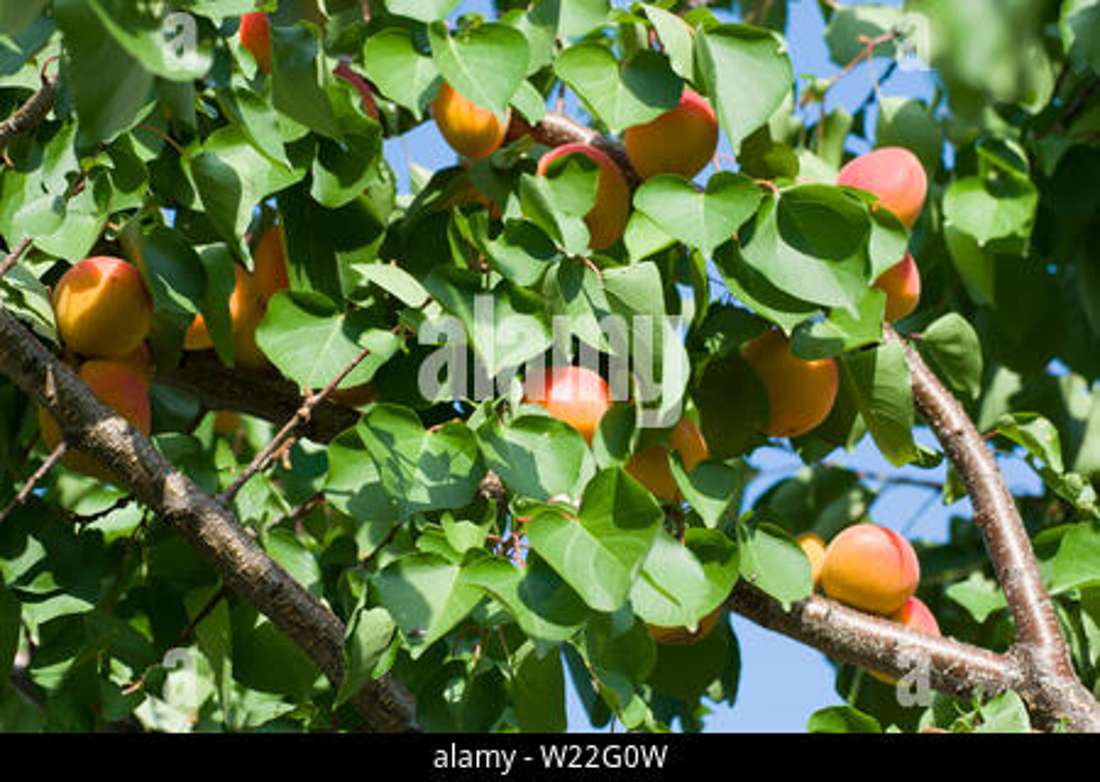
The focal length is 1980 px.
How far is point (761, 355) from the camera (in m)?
0.94
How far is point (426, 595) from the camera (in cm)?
76.0
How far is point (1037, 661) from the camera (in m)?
0.93
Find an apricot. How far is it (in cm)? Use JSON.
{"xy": [113, 397], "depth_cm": 90.8}
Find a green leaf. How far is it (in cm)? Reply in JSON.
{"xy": [402, 465], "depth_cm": 79.6}
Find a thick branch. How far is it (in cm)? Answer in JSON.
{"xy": [881, 643], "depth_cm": 95.0}
